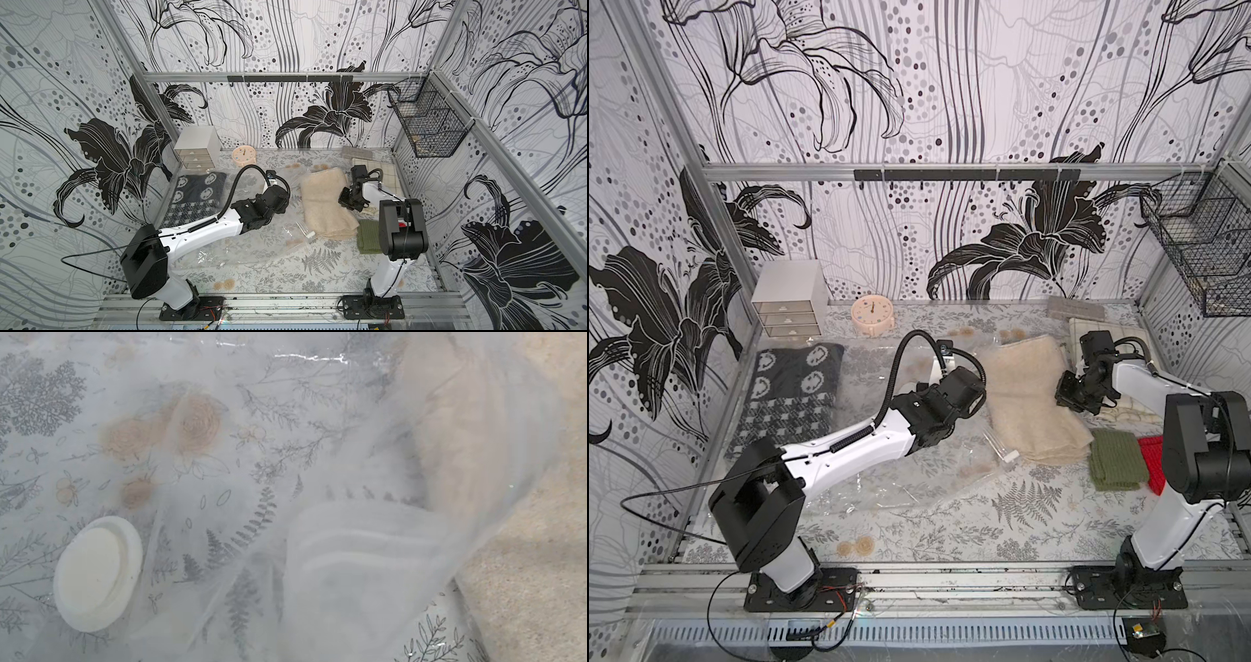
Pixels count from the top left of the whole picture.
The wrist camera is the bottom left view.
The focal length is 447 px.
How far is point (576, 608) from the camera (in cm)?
22.7
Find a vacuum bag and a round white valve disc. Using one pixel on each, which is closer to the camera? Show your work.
Vacuum bag: at (330, 370), depth ~ 33.4 cm
Round white valve disc: at (98, 575), depth ~ 26.6 cm
Comparison: 26.6 < 33.4
Closer: round white valve disc
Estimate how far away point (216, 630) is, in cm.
25.5
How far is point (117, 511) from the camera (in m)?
0.28
